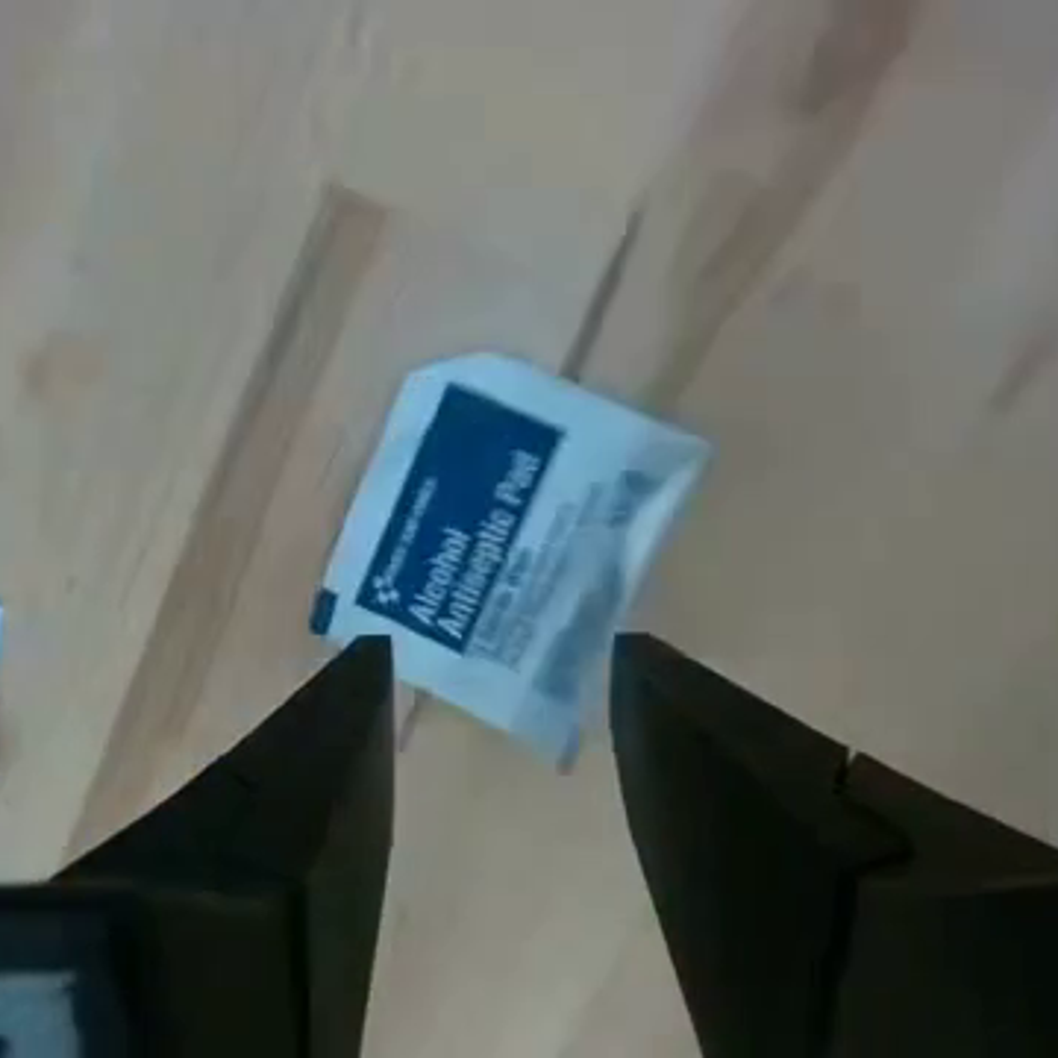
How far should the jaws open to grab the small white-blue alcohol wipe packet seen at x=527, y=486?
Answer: 4.3 centimetres
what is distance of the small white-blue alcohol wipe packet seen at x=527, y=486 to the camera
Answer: 13.9 centimetres
